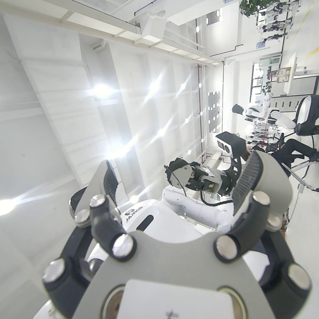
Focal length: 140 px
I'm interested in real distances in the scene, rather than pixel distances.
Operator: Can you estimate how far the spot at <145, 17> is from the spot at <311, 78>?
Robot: approximately 4.54 m
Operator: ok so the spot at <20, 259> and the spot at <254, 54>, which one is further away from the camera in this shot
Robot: the spot at <254, 54>
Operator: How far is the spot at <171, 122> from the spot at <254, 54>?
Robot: approximately 4.46 m
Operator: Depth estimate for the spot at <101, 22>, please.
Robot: approximately 3.28 m
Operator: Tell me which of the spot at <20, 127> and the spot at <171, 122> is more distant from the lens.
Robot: the spot at <171, 122>
